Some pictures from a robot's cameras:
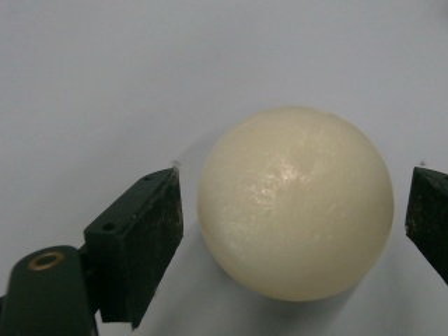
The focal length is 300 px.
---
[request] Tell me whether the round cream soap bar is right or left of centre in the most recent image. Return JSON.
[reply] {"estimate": "right"}
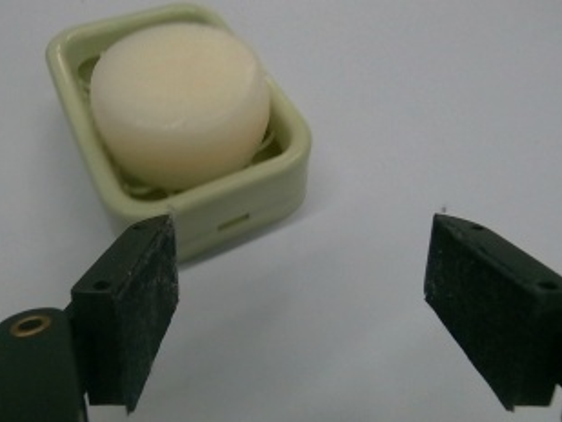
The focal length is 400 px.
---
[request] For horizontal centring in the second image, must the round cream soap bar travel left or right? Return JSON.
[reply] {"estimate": "right"}
